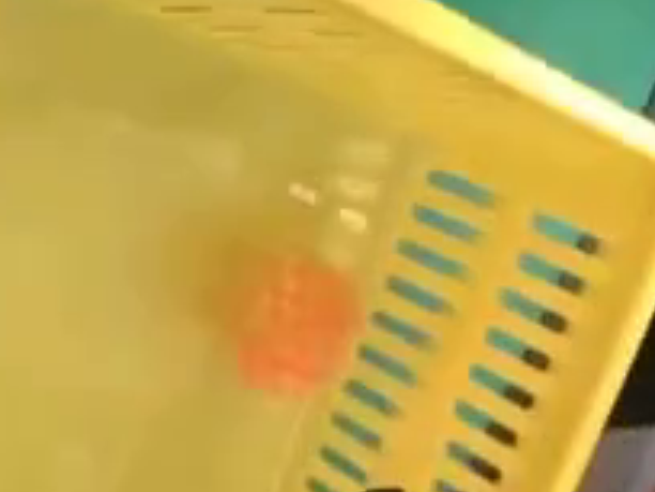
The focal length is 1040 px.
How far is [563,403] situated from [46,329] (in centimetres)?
8.8

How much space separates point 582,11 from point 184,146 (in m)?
0.111

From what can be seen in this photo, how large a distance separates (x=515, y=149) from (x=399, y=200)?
3.3 cm

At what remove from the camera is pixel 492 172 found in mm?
189

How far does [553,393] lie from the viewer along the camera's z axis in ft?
0.547

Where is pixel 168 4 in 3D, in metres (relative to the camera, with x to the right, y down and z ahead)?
(-0.023, -0.036, 0.167)

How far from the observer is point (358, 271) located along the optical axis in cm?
20.9

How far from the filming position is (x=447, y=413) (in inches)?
7.34

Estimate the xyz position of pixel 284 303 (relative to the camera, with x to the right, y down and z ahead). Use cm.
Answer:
(-0.8, 1.2, 20.7)

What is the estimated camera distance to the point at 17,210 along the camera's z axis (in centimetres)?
17.5

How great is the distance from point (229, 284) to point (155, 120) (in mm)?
35

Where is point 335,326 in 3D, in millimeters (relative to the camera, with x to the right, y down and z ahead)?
(2, 16, 209)

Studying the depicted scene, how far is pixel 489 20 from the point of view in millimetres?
231

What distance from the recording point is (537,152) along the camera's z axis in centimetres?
17.4

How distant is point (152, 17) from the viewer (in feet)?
0.583

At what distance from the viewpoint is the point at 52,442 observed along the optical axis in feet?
0.623

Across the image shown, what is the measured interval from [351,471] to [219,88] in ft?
0.250
